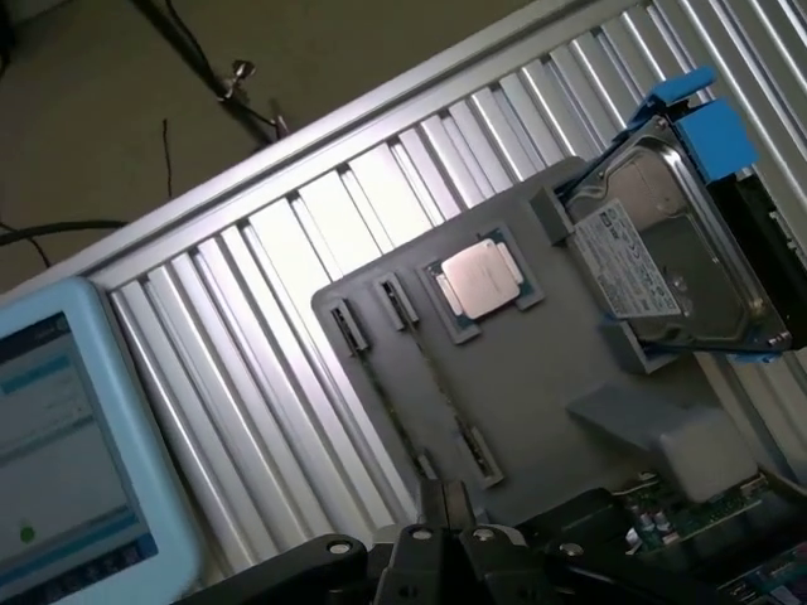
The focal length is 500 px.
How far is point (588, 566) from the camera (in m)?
0.096
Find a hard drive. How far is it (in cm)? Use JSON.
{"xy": [662, 257], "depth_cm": 22.1}
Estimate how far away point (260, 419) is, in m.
0.337
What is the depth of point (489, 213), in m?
0.332
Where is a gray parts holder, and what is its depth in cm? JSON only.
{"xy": [511, 364], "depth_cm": 32.6}
